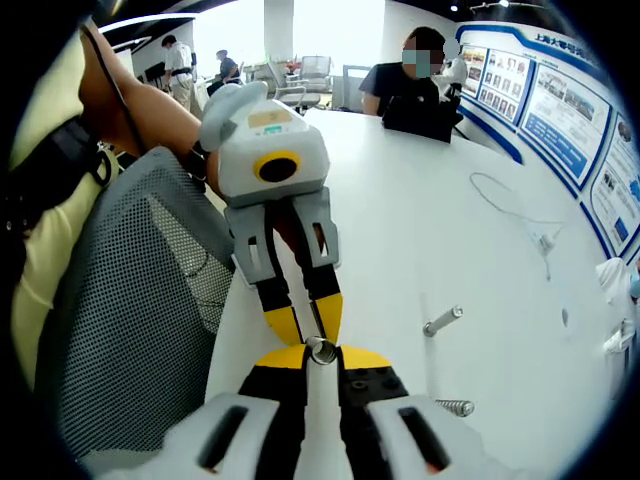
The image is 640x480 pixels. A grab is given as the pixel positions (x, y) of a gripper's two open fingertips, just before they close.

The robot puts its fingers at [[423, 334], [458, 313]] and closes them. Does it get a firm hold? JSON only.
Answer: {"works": true}

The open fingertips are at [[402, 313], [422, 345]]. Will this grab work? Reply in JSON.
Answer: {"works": false, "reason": "misses"}

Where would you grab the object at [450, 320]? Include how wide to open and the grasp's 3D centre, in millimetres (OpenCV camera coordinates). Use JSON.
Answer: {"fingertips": [[435, 348], [447, 299]], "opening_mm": 56, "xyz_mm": [118, 75, 175]}

